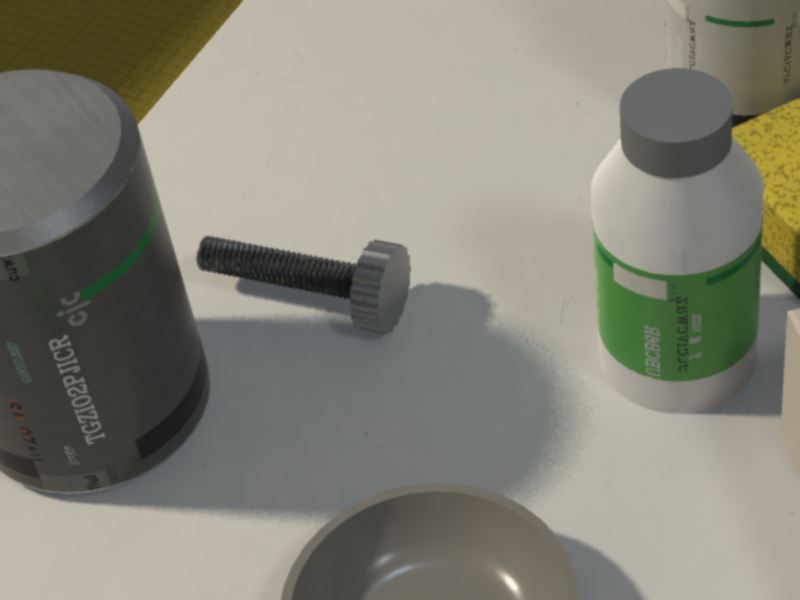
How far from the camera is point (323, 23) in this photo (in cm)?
69.9

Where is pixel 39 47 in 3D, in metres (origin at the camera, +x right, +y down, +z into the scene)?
(-0.361, -0.253, 1.850)

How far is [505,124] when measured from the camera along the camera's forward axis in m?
0.648

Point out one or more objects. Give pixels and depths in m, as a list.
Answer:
- bottle (677,247): 0.501 m

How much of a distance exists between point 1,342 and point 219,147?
0.174 meters

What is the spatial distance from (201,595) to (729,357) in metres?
0.167

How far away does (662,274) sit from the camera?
509 millimetres

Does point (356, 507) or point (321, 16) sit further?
point (321, 16)

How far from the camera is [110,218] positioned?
19.30 inches

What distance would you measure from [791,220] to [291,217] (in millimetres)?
170

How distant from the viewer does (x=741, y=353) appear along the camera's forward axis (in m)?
0.542

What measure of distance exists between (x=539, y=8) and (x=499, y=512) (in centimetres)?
24.4

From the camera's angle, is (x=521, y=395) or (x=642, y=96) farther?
(x=521, y=395)

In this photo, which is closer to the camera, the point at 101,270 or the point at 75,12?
the point at 101,270

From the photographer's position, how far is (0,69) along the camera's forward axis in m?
1.834

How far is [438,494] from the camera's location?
20.44 inches

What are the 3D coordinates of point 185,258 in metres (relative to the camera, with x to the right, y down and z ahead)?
(-0.072, -0.014, 0.621)

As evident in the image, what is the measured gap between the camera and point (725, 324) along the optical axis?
1.729 ft
